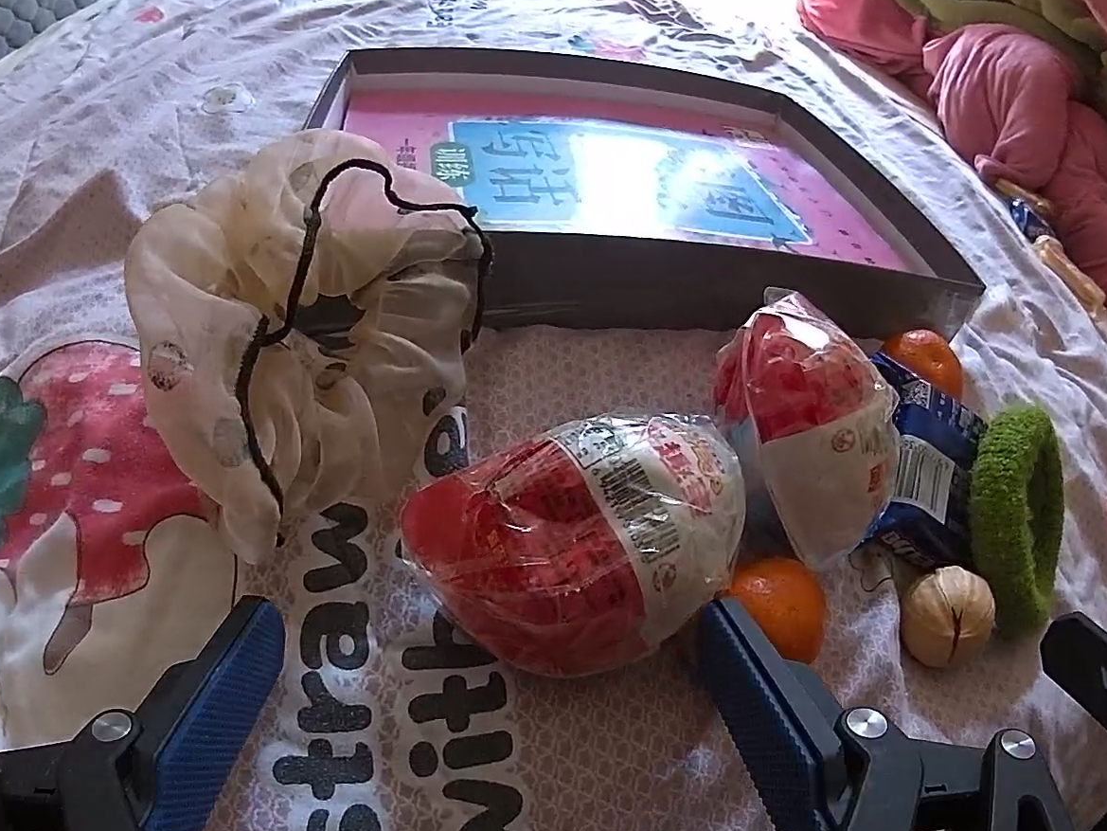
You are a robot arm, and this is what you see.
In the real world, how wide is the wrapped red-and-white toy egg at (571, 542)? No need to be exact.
7 centimeters.

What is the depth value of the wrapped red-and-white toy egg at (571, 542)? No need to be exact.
11 centimeters.

